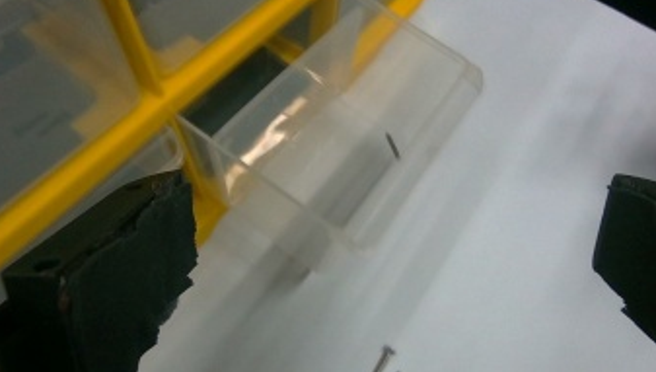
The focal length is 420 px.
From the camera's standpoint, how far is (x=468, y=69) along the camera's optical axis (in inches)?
8.17

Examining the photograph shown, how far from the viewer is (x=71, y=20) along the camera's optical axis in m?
0.12

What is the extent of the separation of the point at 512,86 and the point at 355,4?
0.18 metres

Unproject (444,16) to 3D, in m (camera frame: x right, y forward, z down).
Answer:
(0.106, 0.370, -0.153)

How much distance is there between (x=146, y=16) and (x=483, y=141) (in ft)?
0.83

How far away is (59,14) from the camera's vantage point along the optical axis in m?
0.12

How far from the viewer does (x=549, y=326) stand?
0.858 feet

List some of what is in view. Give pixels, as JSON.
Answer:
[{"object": "clear drawer", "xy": [331, 147]}]

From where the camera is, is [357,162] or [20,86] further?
[357,162]

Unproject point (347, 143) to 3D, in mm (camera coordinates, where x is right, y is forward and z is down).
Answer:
(14, 304, -31)

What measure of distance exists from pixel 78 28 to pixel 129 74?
27 mm

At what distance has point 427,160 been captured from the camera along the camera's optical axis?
0.623 ft

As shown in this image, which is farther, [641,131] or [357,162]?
[641,131]

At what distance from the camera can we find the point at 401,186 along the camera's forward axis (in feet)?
0.59

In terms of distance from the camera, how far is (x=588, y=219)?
296 mm

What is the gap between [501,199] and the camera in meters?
0.30

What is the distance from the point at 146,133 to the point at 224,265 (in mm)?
115
